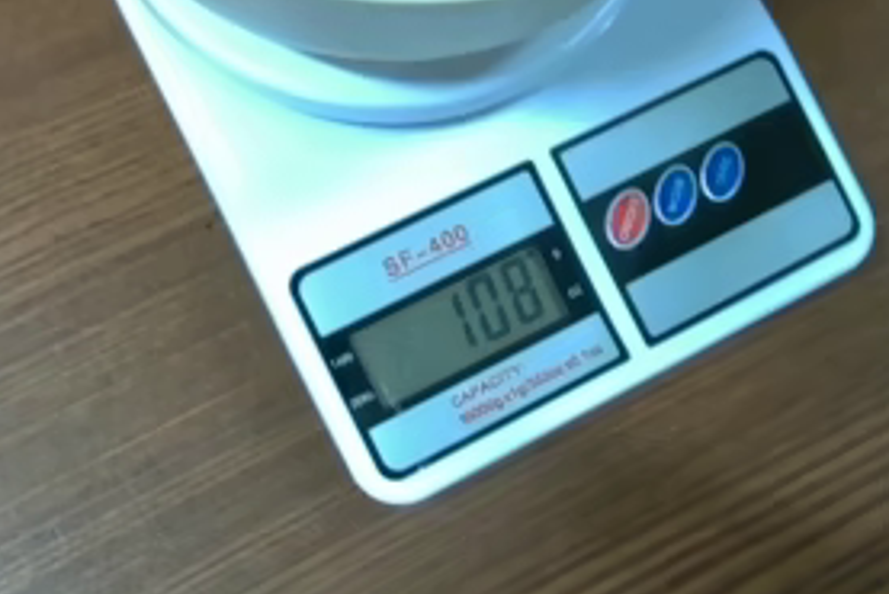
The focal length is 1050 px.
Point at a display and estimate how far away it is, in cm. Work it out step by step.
Position in the image: (499, 306)
Edges: (367, 375), (551, 278)
Span in pixels = √((551 − 367)² + (375 − 278)²) = 208 px
Real span ≈ 5.1 cm
Depth = focal length × real span ÷ span in pixels = 1050 × 5.1 ÷ 208 = 25.7 cm
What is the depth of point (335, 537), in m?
0.257
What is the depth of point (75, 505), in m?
0.252
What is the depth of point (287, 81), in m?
0.244
